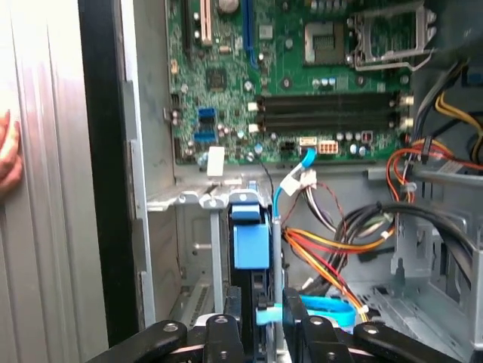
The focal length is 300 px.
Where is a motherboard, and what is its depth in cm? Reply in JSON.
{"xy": [275, 79], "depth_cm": 30.4}
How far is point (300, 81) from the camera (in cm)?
30.3
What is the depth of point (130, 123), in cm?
16.3
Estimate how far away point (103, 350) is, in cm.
36.7
